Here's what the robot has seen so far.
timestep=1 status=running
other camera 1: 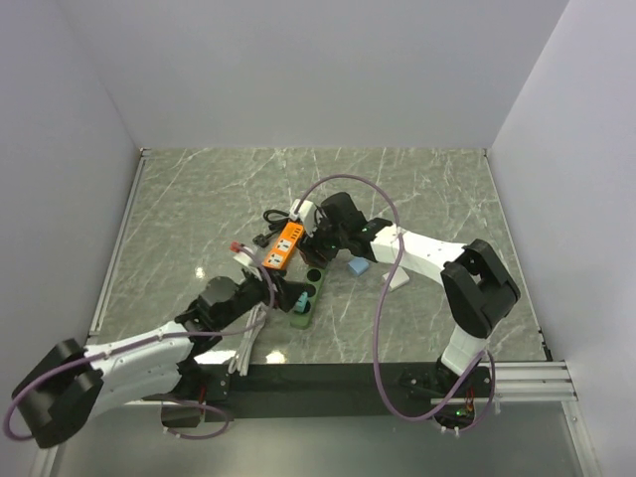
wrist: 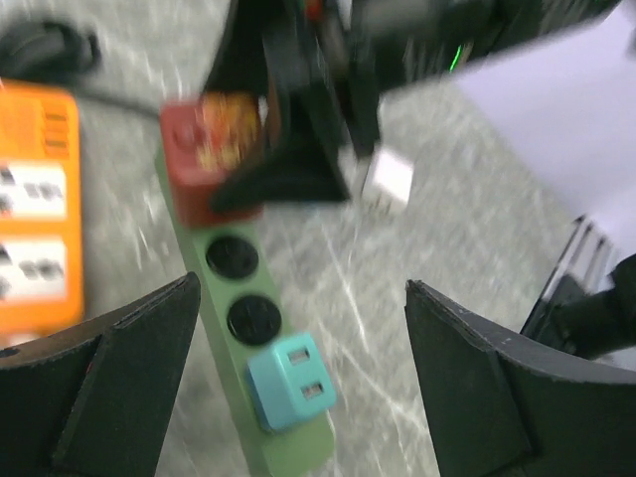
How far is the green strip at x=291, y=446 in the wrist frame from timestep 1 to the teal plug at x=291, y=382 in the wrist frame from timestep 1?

5.8 cm.

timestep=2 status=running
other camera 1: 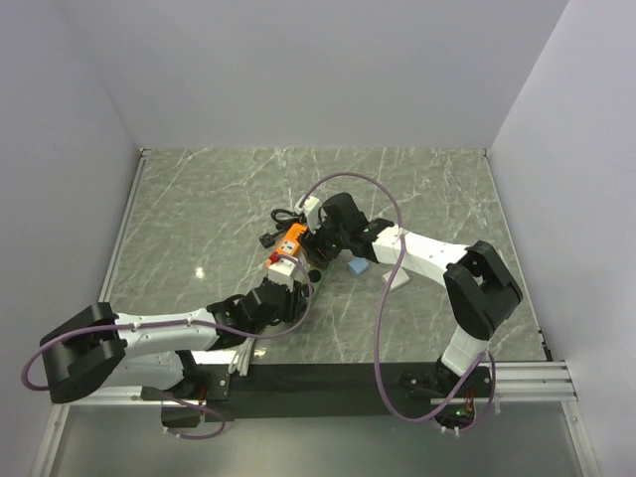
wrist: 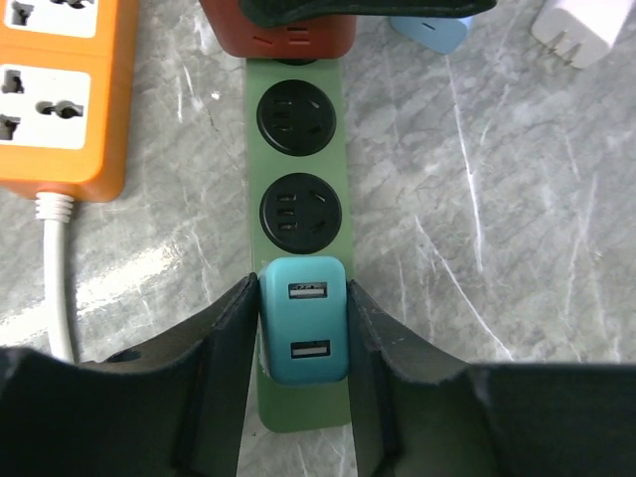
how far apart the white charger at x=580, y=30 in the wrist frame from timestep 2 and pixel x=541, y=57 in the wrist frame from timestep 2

2.4 cm.

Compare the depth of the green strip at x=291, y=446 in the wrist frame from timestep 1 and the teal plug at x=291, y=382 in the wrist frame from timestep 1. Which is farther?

The green strip.

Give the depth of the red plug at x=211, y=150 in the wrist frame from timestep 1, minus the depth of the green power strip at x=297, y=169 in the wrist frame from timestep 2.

3.0 cm.

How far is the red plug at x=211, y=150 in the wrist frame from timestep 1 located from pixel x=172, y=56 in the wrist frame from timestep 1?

22.8 cm.

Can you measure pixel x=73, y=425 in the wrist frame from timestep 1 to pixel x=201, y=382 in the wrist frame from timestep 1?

17.9 cm.

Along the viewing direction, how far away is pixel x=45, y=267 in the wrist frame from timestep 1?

20.5 cm.

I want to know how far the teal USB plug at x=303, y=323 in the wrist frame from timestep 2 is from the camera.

12.9 cm.

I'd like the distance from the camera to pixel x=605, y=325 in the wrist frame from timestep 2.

23.5 cm.

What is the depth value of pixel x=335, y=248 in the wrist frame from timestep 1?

35.2 cm.

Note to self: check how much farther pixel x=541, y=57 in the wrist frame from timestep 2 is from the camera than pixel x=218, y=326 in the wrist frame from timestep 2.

15.7 cm.

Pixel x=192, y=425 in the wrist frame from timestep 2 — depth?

7.2 cm.

